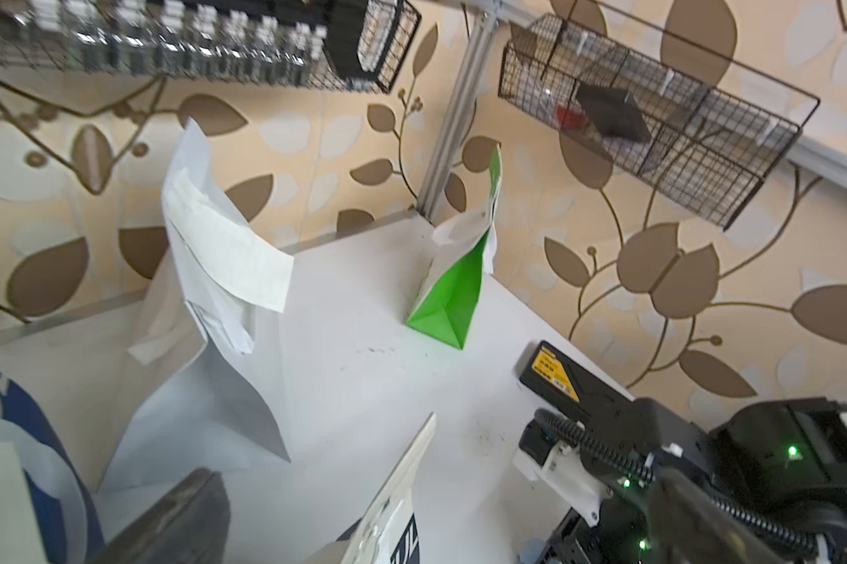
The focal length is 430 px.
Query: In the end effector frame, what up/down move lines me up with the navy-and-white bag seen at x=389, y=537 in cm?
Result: Go 16.0 cm down.
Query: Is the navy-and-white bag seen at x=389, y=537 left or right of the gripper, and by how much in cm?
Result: I'd say 2.7 cm to the left.
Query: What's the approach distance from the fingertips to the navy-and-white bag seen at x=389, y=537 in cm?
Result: Around 8.6 cm forward.
